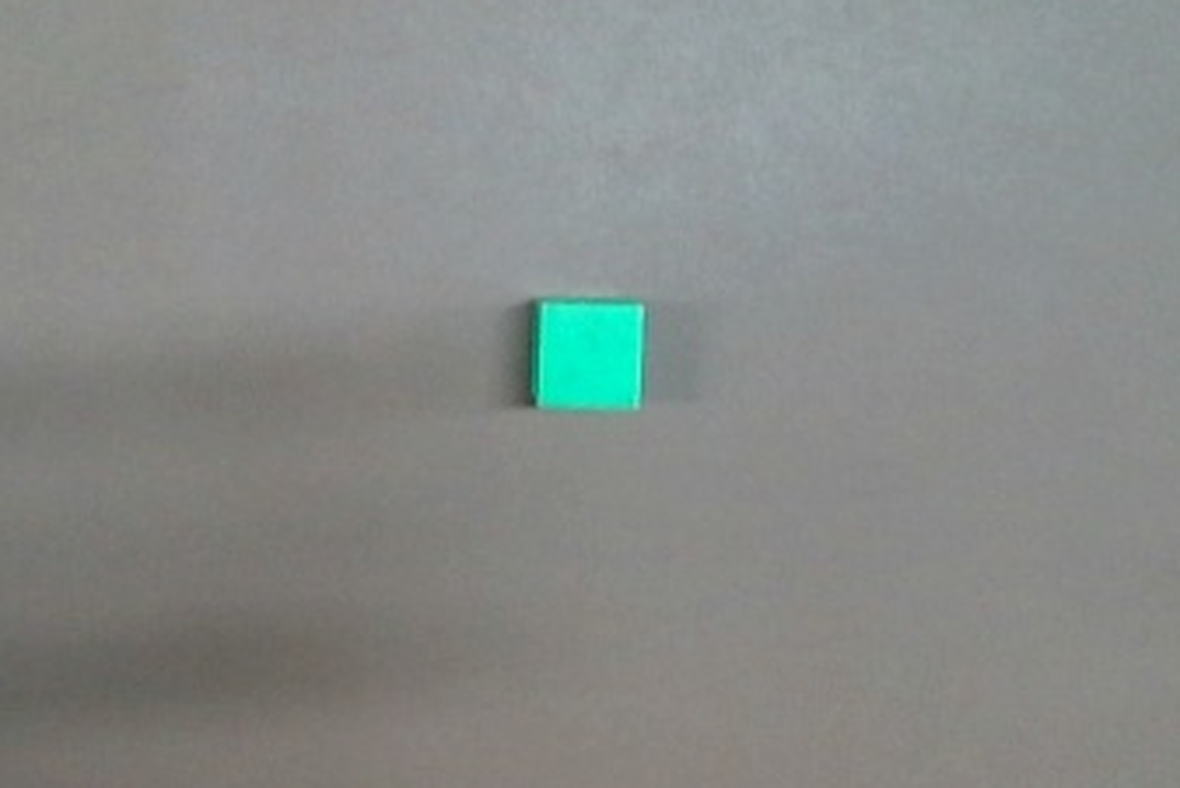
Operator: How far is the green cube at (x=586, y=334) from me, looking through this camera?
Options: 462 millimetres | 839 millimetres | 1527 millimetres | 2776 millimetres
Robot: 462 millimetres
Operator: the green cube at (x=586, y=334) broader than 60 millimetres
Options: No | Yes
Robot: No
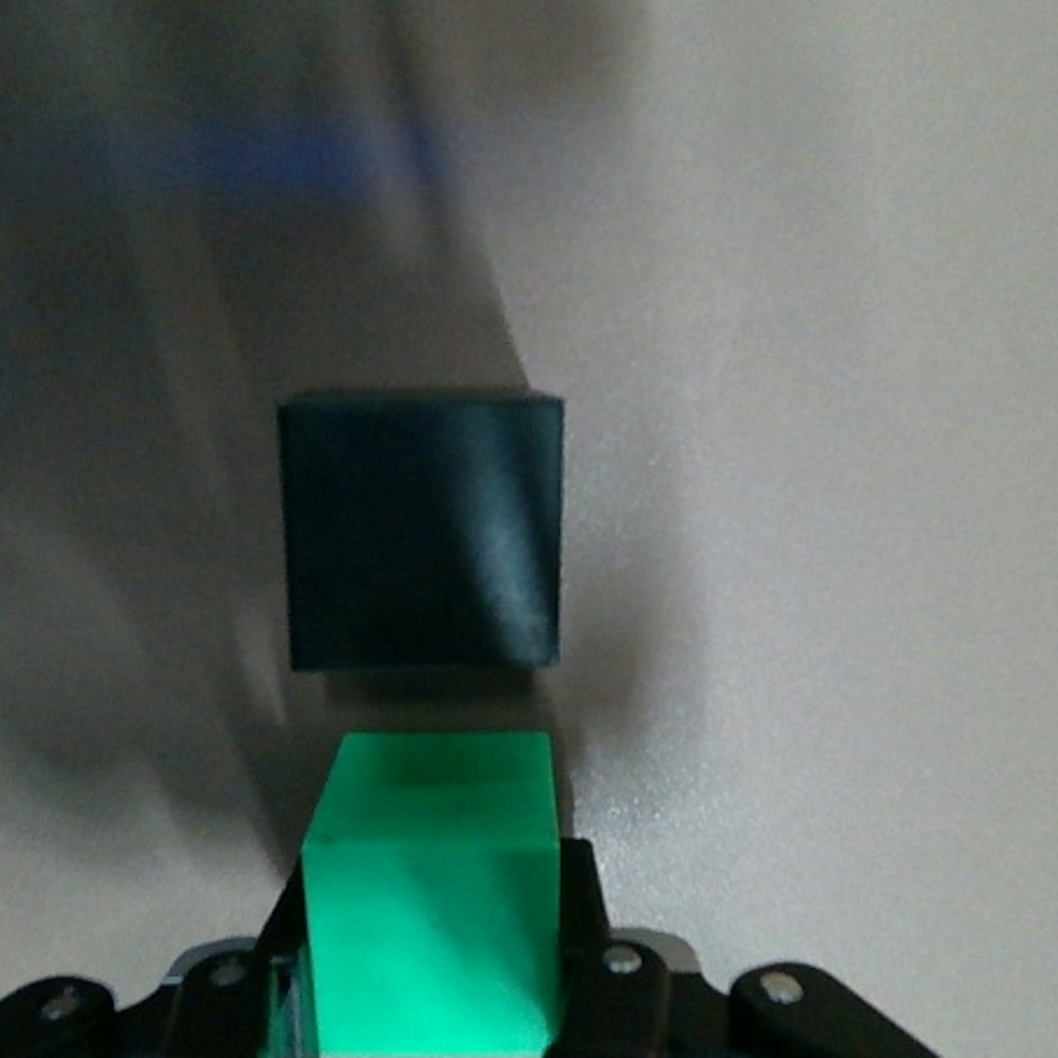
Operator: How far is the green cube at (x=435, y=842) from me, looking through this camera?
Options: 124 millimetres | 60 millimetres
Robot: 124 millimetres
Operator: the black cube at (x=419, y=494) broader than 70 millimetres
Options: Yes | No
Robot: No
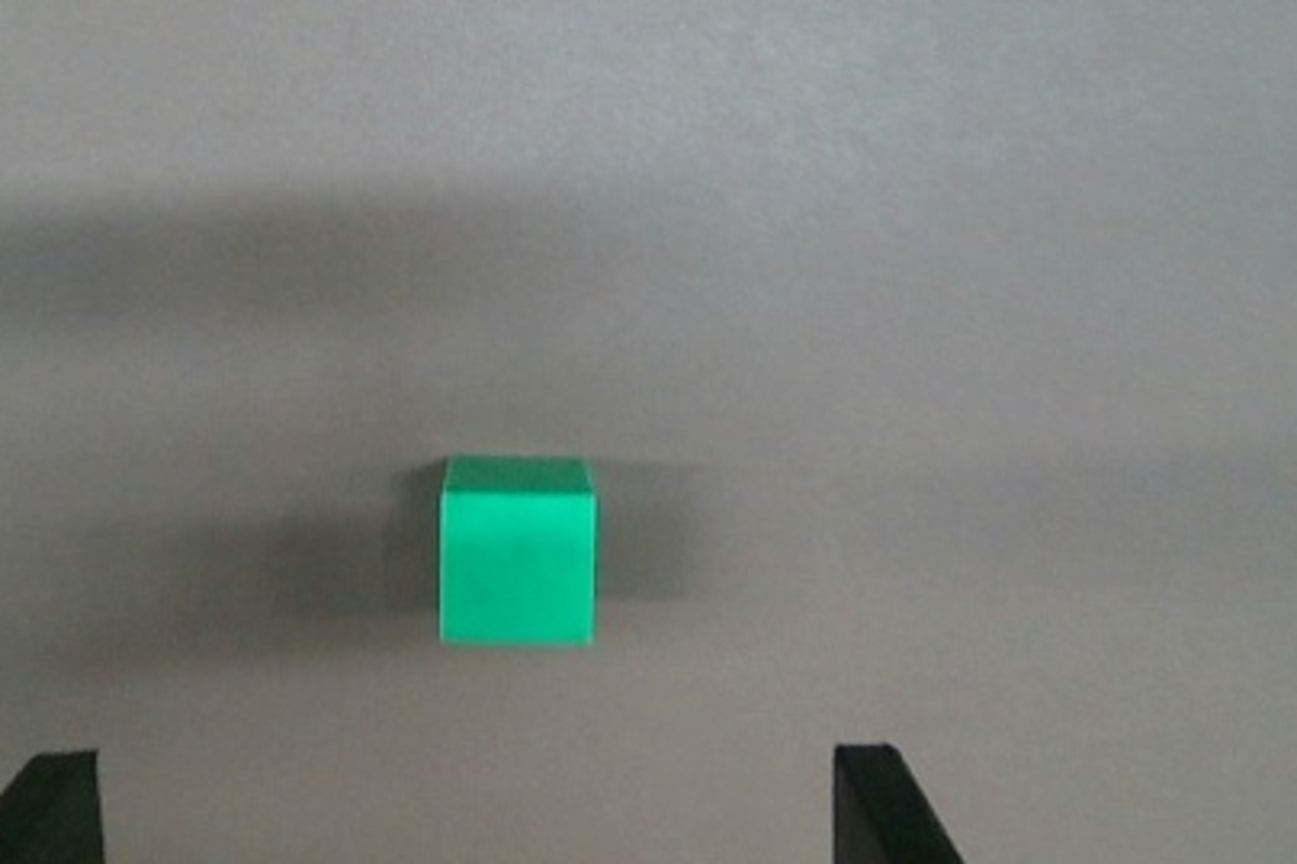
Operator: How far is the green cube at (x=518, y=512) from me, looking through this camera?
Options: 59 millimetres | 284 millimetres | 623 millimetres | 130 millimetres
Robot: 284 millimetres
